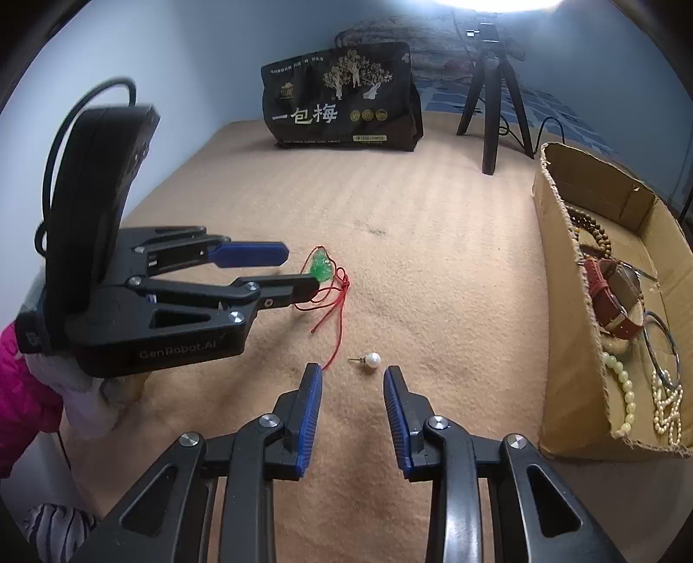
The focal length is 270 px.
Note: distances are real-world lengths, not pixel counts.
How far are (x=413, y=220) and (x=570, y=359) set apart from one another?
16.4cm

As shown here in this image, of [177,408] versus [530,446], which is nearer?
[530,446]

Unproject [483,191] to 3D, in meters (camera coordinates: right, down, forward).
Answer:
(0.138, -0.113, 0.232)

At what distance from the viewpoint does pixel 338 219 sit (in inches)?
9.13

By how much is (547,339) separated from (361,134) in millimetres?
319

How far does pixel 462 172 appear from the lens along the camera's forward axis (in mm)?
258

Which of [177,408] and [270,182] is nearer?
[177,408]

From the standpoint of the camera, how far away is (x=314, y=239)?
22.0 centimetres

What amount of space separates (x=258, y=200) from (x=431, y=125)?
31.0cm

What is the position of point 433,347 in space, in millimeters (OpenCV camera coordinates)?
(49, 27, 149)

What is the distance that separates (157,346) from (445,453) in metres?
0.10

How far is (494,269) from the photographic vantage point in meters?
0.17

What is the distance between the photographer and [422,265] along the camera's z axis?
0.18 metres

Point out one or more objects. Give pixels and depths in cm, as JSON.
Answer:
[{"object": "pearl stud earring", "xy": [371, 360], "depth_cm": 14.5}, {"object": "cardboard box", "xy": [563, 303], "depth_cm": 11.4}]

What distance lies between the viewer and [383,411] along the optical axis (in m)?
0.13

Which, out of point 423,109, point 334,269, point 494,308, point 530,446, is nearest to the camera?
point 530,446

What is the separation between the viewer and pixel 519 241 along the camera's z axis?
0.18 m

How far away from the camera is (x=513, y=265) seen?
0.563 feet
